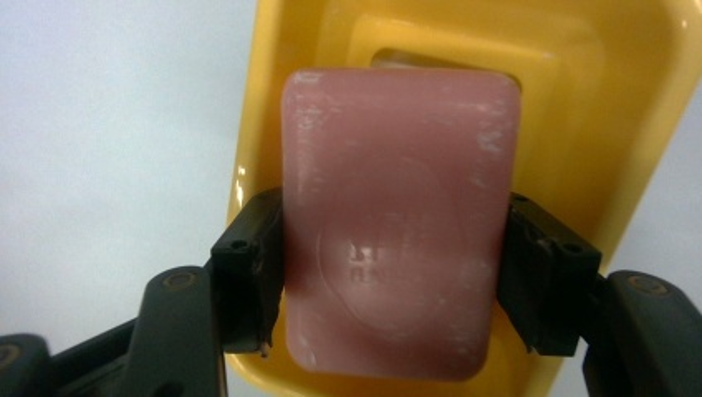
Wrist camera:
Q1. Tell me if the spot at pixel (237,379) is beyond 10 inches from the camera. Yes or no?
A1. no

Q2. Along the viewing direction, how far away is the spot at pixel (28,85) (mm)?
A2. 139 millimeters

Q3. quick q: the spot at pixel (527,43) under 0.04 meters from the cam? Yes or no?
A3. no

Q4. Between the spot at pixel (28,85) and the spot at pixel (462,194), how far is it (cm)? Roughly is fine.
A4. 17 centimeters

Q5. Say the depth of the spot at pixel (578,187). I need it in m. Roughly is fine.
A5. 0.09 meters

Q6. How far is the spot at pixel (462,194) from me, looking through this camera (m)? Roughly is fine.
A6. 0.07 meters

